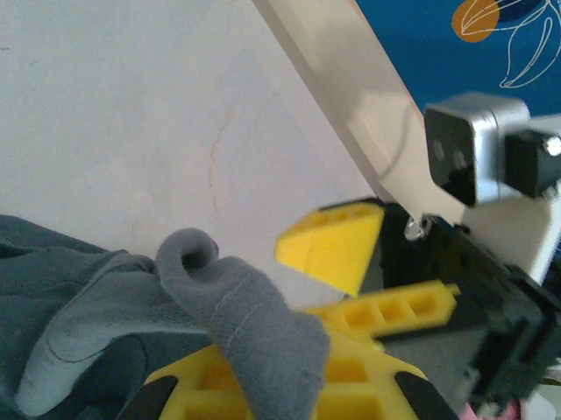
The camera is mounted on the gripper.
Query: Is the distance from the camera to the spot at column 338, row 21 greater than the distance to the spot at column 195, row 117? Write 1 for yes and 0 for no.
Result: 1
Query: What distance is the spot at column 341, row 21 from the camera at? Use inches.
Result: 23.6 inches
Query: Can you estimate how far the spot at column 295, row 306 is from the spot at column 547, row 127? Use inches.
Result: 15.2 inches
